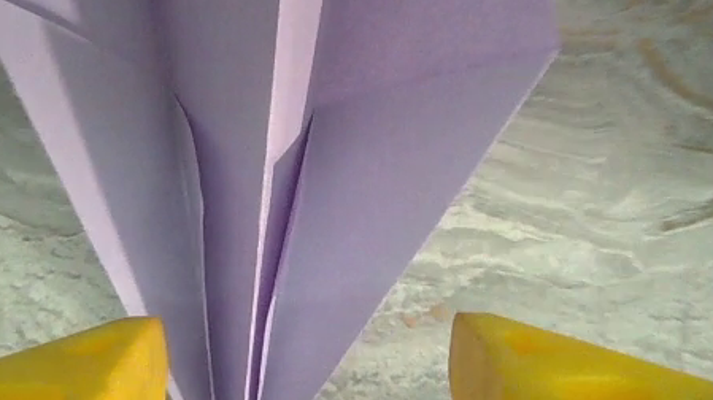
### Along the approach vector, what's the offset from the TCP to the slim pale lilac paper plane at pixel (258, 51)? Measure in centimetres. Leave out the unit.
4

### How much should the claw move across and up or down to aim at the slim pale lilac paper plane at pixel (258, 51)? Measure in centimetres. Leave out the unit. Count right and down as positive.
-1, -3

